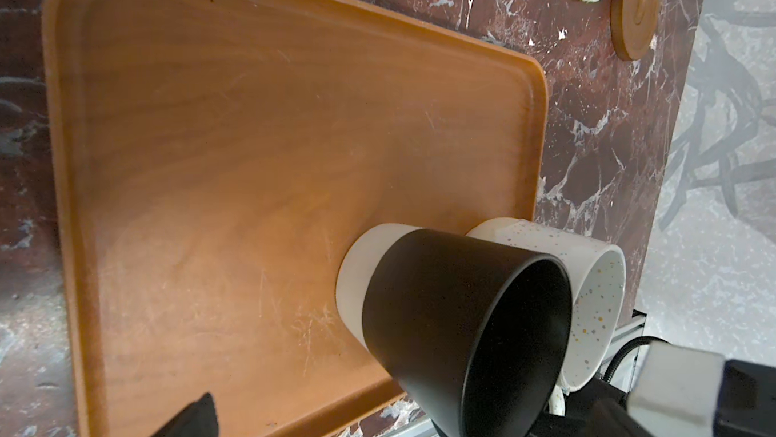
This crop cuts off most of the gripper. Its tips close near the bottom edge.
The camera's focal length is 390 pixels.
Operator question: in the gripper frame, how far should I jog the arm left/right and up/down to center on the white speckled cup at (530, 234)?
8.9 centimetres to the right, 4.4 centimetres down
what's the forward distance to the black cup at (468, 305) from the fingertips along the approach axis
5.8 centimetres
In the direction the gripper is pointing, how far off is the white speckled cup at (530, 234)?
15.8 centimetres
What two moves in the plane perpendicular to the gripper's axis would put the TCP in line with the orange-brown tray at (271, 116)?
5.8 centimetres to the left, 4.1 centimetres up
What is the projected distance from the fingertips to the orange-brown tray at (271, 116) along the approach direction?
11.7 centimetres
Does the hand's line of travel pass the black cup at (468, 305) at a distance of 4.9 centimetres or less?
Yep
